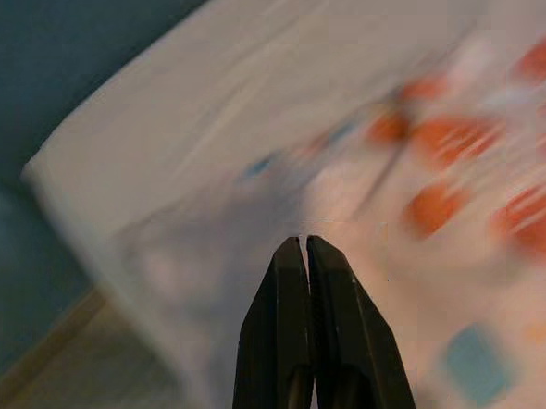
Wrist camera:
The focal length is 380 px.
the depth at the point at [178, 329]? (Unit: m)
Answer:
Roughly 0.236 metres.
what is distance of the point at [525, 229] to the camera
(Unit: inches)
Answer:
Maybe 6.5 inches.
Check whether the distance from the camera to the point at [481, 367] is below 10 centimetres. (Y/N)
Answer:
N.
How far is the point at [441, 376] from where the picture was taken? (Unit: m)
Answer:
Roughly 0.149 metres from the viewpoint.
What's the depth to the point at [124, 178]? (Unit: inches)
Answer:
14.4 inches, roughly.
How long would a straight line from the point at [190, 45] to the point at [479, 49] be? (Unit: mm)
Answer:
Roughly 344 millimetres in a straight line.
